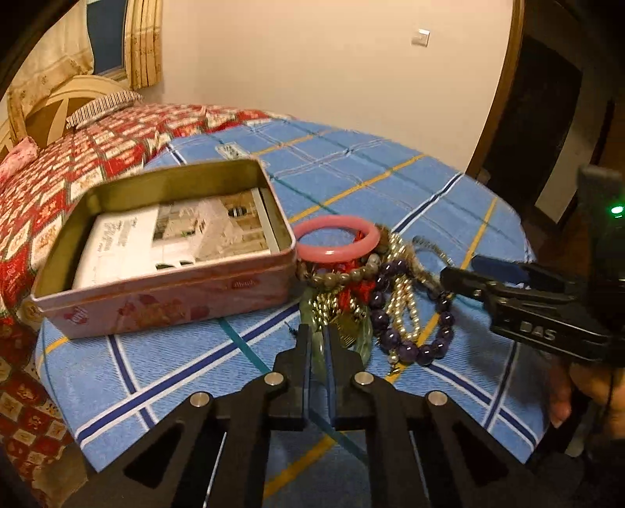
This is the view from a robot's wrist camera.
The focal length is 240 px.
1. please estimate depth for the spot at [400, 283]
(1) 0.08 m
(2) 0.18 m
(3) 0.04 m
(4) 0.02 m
2
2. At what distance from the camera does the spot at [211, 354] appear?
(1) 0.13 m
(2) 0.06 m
1
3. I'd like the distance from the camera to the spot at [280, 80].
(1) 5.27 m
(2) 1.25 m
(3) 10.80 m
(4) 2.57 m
2
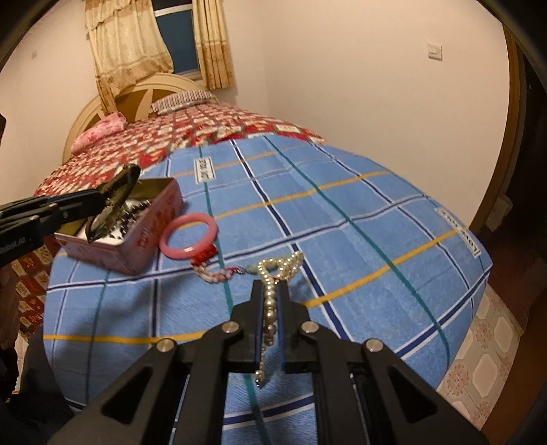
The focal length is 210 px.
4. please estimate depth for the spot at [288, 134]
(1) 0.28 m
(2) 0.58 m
2
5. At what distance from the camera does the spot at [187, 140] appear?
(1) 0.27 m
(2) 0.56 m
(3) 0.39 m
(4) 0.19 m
2
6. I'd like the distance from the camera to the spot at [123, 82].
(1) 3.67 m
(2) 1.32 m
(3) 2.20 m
2
